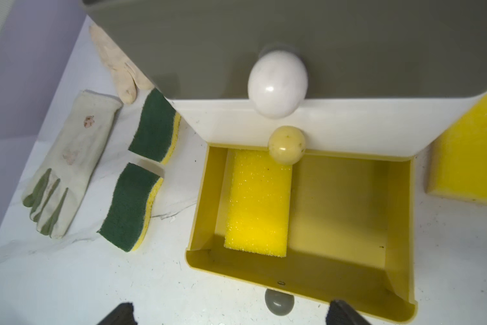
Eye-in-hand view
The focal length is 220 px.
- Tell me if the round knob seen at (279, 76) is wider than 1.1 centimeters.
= Yes.
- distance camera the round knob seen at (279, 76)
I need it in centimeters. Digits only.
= 9.7
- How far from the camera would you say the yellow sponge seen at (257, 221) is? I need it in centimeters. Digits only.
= 24.8
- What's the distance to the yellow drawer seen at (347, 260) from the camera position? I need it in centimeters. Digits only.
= 23.0
